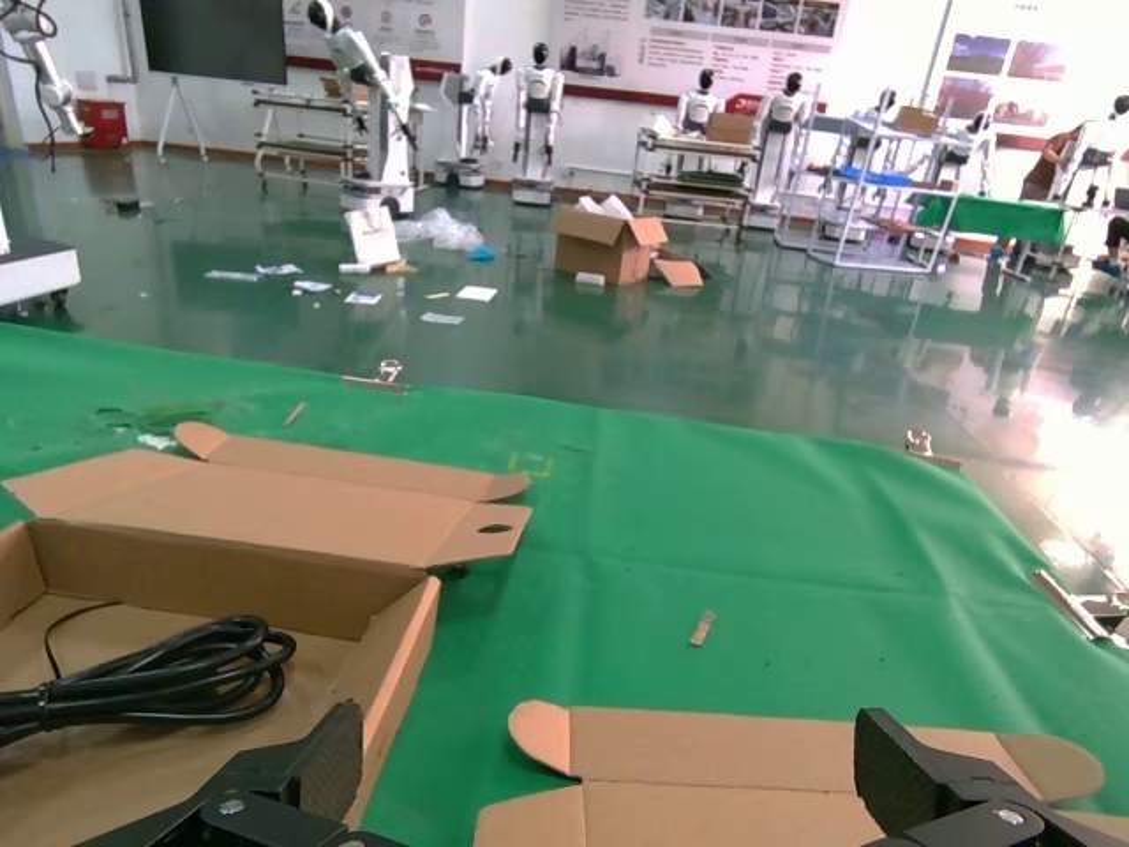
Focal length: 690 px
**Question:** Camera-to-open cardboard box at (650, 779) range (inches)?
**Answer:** Approximately 13.2 in

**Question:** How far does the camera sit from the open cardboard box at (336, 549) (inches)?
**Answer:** Approximately 15.7 in

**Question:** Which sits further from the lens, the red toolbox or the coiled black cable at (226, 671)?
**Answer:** The red toolbox

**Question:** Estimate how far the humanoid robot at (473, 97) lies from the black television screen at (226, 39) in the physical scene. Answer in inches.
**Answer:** Approximately 85.4 in

